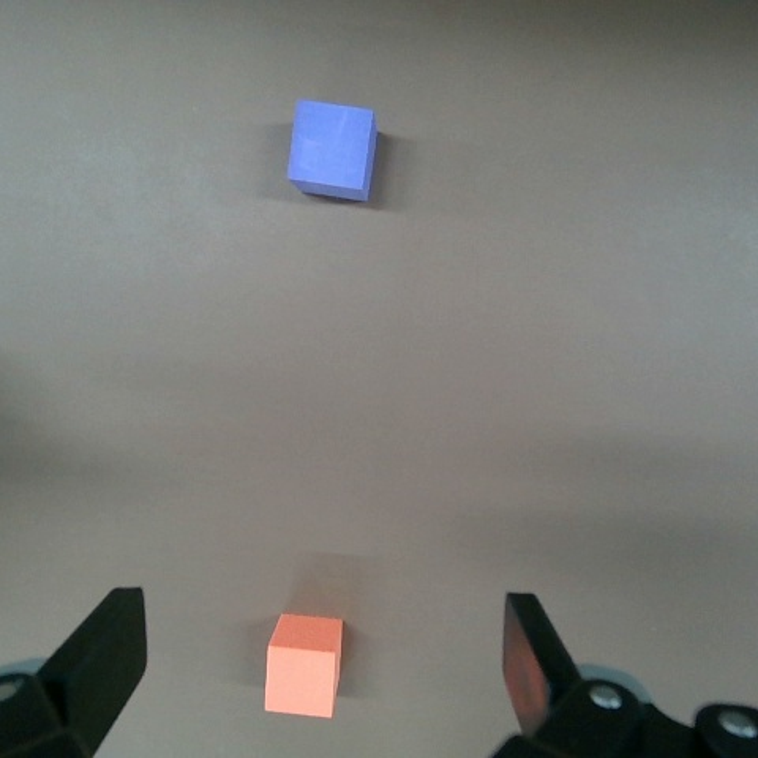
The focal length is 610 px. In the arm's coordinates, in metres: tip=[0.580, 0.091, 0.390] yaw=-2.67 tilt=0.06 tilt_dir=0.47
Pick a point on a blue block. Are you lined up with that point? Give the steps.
Blue block: pixel (332, 135)
Going straight down, the gripper lands at: (381, 396)
Offset right in the picture ~ -0.033 m
Offset up in the picture ~ 0.212 m
Picture right, in the arm's axes = (cos(yaw), sin(yaw)) = (cos(-2.67), sin(-2.67)) = (-0.891, -0.454)
Picture up, in the arm's axes = (-sin(yaw), cos(yaw)) = (0.454, -0.891)
Move = offset right * picture right + offset up * picture up = -0.033 * (-0.891, -0.454) + 0.212 * (0.454, -0.891) = (0.126, -0.174) m
New position = tip + move = (0.580, 0.091) + (0.126, -0.174) = (0.706, -0.083) m
Length of the move = sqrt(0.126**2 + (-0.174)**2) = 0.215 m
Lined up (within 0.02 m)? 0.215 >= 0.02, so no
